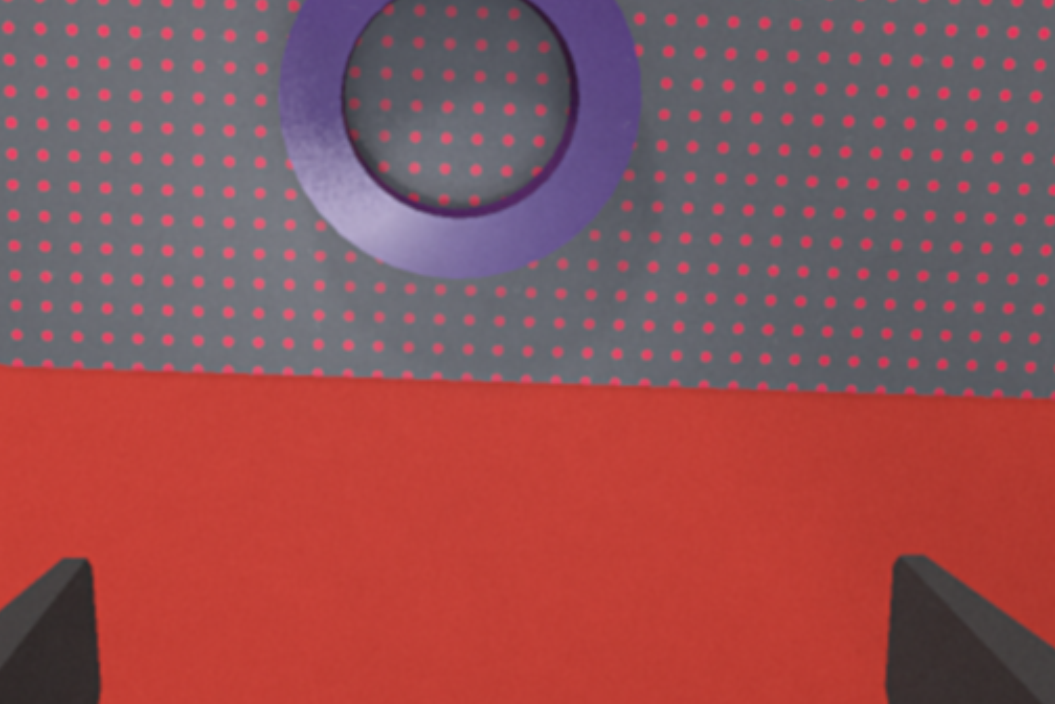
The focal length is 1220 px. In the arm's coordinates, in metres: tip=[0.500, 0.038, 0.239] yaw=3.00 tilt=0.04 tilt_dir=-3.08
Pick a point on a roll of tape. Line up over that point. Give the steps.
Roll of tape: pixel (580, 143)
Where the gripper would land: (432, 205)
Gap right in the image ≈ 0.047 m
Gap up in the image ≈ 0.022 m
Image right, in the arm's axes = (cos(yaw), sin(yaw)) = (cos(3.00), sin(3.00)) = (-0.990, 0.141)
Image up, in the arm's axes = (-sin(yaw), cos(yaw)) = (-0.141, -0.990)
Move = gap right · image right + gap up · image up = 0.047 · (-0.990, 0.141) + 0.022 · (-0.141, -0.990) = (-0.050, -0.015) m
Target = tip + move = (0.500, 0.038) + (-0.050, -0.015) = (0.450, 0.023) m
Length of the move = √((-0.050)² + (-0.015)²) = 0.052 m
Lined up already (within 0.02 m)? 0.052 ≥ 0.02, so no
